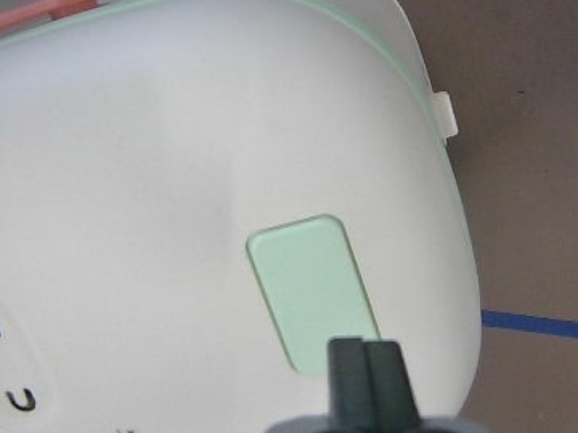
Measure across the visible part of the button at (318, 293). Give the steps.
Real span ≈ 2.6 cm
Edge pixels: (268, 311), (361, 278)
Apparent span = √((361 − 268)² + (311 − 278)²) = 99 px
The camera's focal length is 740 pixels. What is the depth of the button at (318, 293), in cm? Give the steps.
Distance from the camera = focal length × real span ÷ apparent span = 740 × 2.6 ÷ 99 = 19.4 cm
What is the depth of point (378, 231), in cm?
18.6
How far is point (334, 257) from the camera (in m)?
0.186
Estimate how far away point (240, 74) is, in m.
0.179
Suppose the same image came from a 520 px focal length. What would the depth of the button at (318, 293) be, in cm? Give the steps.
Distance from the camera = focal length × real span ÷ apparent span = 520 × 2.6 ÷ 99 = 13.7 cm
